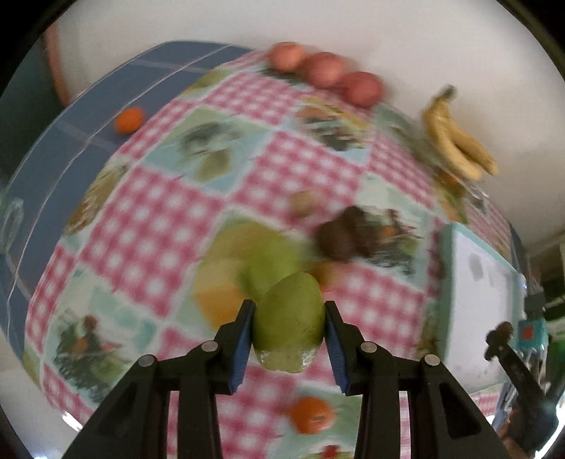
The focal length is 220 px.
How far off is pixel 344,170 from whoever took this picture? The depth is 24.8 cm.
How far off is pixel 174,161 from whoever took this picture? The depth is 20.2 cm.
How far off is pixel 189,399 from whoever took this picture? The depth is 4.6 cm.
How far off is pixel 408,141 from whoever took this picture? The depth is 32.5 cm.
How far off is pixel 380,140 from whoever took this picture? The depth is 29.1 cm.
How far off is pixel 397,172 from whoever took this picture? The depth is 27.1 cm.
